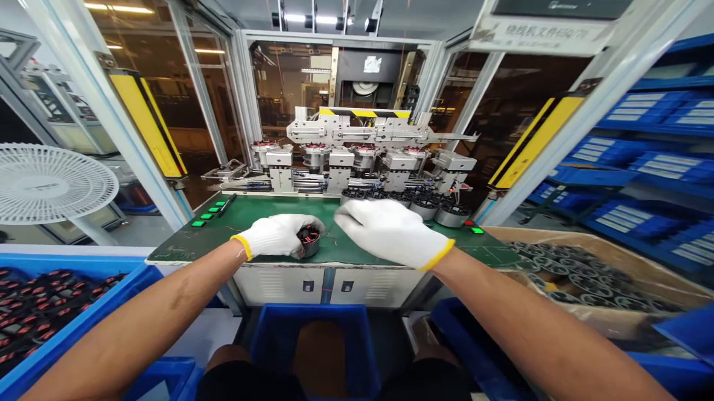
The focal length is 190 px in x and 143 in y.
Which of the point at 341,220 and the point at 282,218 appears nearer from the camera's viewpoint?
the point at 341,220

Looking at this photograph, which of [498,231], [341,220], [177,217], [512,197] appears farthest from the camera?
[498,231]

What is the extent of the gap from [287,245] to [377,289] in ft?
2.521

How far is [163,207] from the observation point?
0.427 meters

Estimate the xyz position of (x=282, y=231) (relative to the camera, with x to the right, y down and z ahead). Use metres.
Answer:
(-0.109, 0.060, 0.264)

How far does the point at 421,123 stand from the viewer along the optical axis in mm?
702

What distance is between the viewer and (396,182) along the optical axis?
1.743ft

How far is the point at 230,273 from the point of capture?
0.227 m

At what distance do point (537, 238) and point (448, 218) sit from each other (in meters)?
0.364

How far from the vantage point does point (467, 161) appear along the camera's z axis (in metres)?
0.521

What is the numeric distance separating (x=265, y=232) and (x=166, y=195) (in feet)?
1.257

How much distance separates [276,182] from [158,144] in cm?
26.3

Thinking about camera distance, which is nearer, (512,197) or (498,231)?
(512,197)

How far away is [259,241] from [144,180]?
0.405 meters

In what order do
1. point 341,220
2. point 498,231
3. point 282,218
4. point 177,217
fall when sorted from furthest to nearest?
point 498,231, point 177,217, point 282,218, point 341,220

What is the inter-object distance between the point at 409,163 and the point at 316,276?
25.61 inches

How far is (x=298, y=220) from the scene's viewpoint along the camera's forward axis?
0.986ft

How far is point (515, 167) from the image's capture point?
0.501 metres

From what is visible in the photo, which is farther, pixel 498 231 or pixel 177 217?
pixel 498 231

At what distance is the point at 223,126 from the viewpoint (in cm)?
253.2

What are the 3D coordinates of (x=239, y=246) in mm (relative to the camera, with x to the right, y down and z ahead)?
(-153, 80, 226)

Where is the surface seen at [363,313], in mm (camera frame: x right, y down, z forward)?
(20, 708, 935)

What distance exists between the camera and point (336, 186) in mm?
522
